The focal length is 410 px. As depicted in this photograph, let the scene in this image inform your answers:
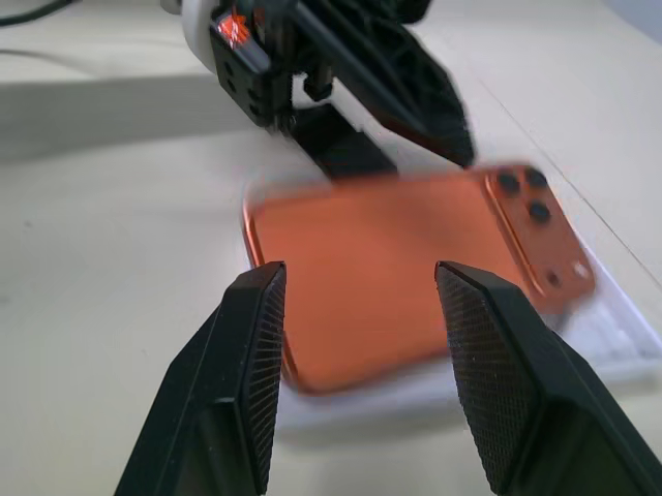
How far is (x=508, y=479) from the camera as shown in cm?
6.7

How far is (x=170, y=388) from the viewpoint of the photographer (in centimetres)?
6.2

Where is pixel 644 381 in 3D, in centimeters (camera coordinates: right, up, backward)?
(14.6, -6.1, -18.4)

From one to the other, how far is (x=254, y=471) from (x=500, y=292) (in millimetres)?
53

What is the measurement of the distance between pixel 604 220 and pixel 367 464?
23.2 cm

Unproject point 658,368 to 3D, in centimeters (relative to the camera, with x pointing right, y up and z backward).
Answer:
(15.7, -5.7, -19.0)

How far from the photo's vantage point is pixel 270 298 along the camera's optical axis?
8.0 cm

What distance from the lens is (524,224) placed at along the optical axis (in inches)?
7.06

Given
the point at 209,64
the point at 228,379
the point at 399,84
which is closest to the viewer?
the point at 228,379

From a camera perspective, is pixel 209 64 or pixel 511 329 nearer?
pixel 511 329

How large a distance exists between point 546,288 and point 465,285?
10.6 centimetres

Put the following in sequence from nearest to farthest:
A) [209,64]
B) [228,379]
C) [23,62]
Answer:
[228,379]
[209,64]
[23,62]

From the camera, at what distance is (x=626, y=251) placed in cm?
24.6

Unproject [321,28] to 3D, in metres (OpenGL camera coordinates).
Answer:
(-0.001, 0.067, -0.124)

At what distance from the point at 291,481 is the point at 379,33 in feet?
0.461

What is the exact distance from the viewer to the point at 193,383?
6.1cm

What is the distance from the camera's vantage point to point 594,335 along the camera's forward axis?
0.196 m

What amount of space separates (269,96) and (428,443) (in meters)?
0.139

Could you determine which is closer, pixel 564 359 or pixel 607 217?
pixel 564 359

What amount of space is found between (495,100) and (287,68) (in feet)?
0.849

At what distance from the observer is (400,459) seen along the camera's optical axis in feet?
0.438

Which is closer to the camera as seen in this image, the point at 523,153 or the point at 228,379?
the point at 228,379

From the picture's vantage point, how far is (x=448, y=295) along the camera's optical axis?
9.5cm
